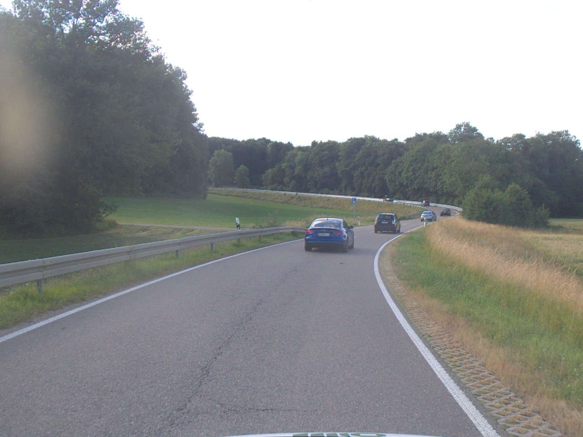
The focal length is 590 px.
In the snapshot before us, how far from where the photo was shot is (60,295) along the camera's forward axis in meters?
9.84

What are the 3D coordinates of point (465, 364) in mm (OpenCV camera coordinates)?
(1868, 1498, 6286)

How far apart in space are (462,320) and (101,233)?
139 ft

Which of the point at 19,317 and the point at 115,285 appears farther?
the point at 115,285

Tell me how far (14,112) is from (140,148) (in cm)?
972

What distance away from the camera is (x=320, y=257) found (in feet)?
69.2

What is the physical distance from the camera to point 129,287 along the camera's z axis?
11699mm

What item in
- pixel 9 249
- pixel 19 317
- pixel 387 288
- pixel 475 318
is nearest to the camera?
pixel 19 317

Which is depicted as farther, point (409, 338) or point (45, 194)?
point (45, 194)

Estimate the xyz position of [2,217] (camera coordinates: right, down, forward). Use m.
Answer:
(-20.20, -0.09, 41.72)

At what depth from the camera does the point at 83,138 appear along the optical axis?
42.4m

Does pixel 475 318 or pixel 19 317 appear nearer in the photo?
pixel 19 317

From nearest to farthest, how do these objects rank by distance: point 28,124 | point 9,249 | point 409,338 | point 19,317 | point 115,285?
point 409,338
point 19,317
point 115,285
point 9,249
point 28,124

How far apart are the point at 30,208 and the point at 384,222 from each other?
26.4 meters

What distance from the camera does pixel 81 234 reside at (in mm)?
45662

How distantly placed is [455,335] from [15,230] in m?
40.5

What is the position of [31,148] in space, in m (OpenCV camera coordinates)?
(-18.31, -4.74, 42.07)

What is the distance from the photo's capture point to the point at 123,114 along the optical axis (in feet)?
146

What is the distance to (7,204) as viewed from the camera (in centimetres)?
4291

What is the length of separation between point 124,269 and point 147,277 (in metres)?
0.55

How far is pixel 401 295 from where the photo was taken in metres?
11.9

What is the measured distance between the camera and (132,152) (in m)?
44.7

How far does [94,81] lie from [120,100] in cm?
596
